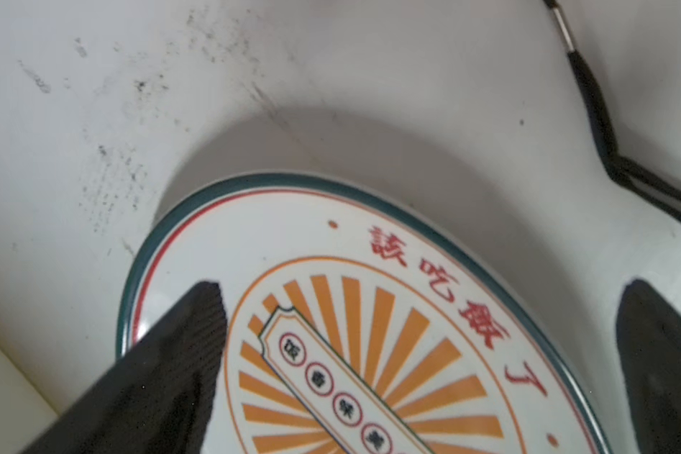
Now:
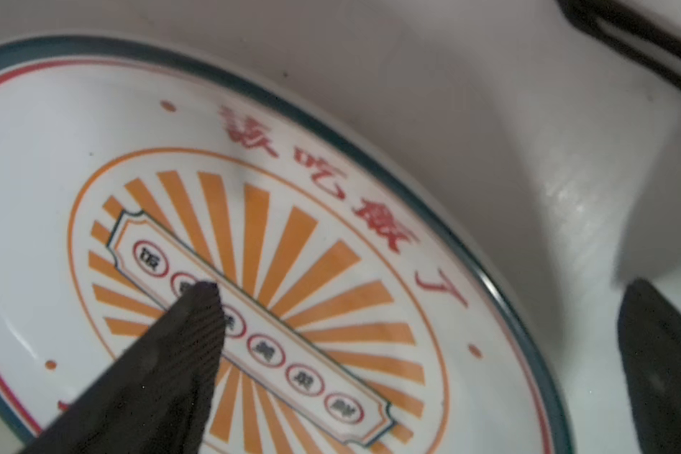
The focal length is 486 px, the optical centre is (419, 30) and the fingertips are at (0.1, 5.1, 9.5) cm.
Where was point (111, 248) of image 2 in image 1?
[262, 339]
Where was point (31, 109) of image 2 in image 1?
[231, 222]
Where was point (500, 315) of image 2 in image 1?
[576, 405]
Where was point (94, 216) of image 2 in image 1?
[254, 311]
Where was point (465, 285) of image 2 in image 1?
[548, 377]
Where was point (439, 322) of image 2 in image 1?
[522, 414]
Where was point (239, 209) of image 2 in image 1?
[369, 308]
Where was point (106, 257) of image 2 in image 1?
[255, 346]
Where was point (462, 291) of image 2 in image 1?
[544, 383]
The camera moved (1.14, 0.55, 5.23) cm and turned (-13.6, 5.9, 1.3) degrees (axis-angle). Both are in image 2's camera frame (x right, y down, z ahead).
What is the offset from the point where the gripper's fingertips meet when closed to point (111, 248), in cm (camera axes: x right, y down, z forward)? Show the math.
Match in image 1: (262, 339)
Lens distortion: small
Without the rotation = (262, 339) rotated by (13.6, -5.9, -1.3) degrees = (231, 207)
Disparity in x = 231 - 111 = 120 px
Pixels from centre = 231 - 419 = -188 px
Depth = (focal length · move right - pixels from centre · move ahead) / disparity = (486 · 1.14 - (-188) · 5.23) / 120 = (554.04 - (-983.24)) / 120 = 1537.28 / 120 = 12.8 cm
Right of the camera ≈ -8.2 cm
Down from the camera ≈ 5.4 cm
From the fingertips = (right, down, depth) - fingertips = (-8.2, 5.4, 12.8) - (0.1, 5.1, 9.5) = (-8.3, 0.3, 3.3) cm
Is that point where the fingertips would close? no
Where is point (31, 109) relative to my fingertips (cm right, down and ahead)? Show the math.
Match in image 1: (231, 222)
Lens distortion: small
Without the rotation = (231, 222) rotated by (13.6, -5.9, -1.3) degrees = (188, 108)
Disparity in x = 188 - 31 = 157 px
Pixels from centre = 188 - 419 = -231 px
Depth = (focal length · move right - pixels from centre · move ahead) / disparity = (486 · 1.14 - (-231) · 5.23) / 157 = (554.04 - (-1208.13)) / 157 = 1762.17 / 157 = 11.2 cm
Right of the camera = (x - centre x) · depth / focal length = (31 - 419) · 11.2 / 486 = -8.9 cm
Down from the camera = (y - centre y) · depth / focal length = (109 - 30) · 11.2 / 486 = 1.8 cm
From the fingertips = (right, down, depth) - fingertips = (-8.9, 1.8, 11.2) - (0.1, 5.1, 9.5) = (-9.0, -3.3, 1.7) cm
Is that point where the fingertips would close? no
